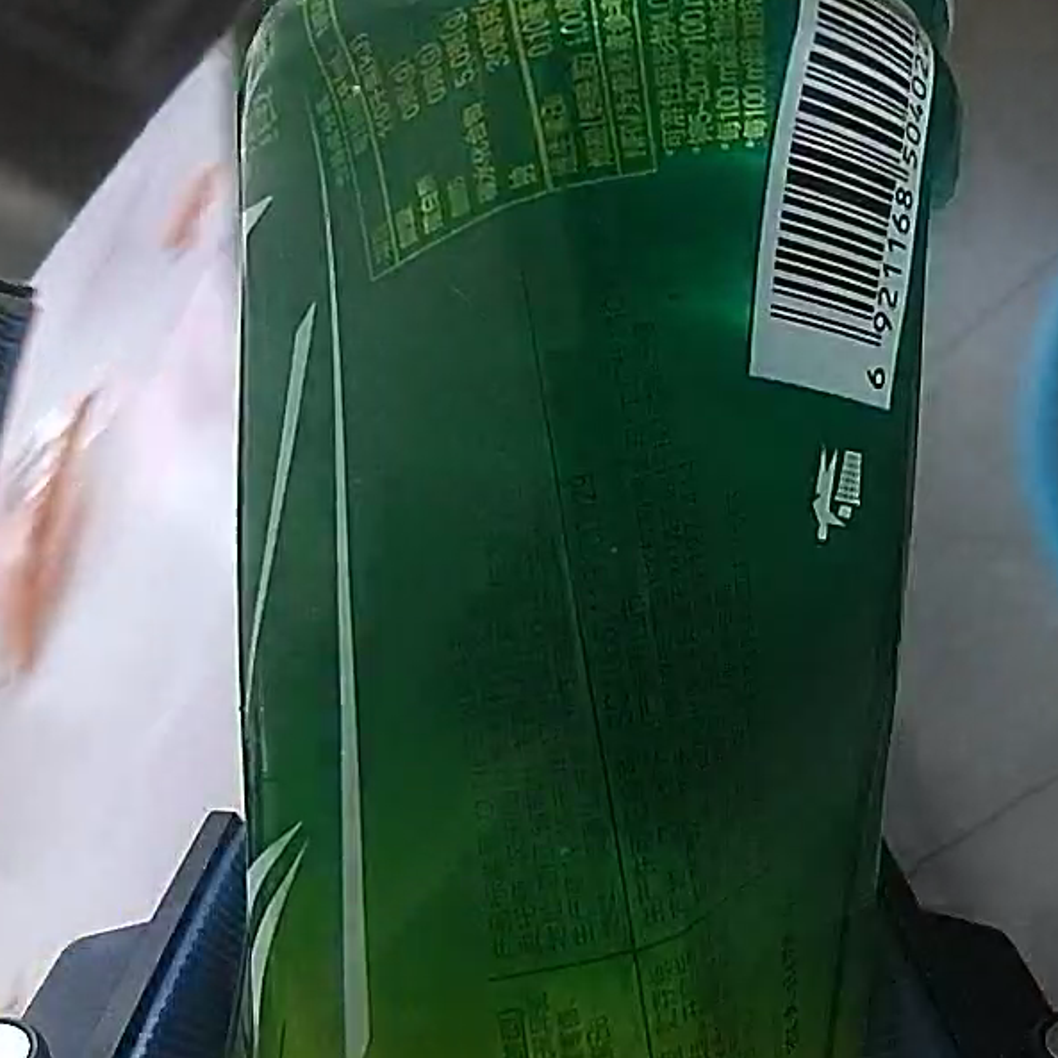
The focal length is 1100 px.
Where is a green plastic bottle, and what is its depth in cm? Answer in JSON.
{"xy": [587, 553], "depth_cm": 8.4}
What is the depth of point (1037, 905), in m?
0.542
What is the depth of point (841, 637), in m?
0.089
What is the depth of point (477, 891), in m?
0.082
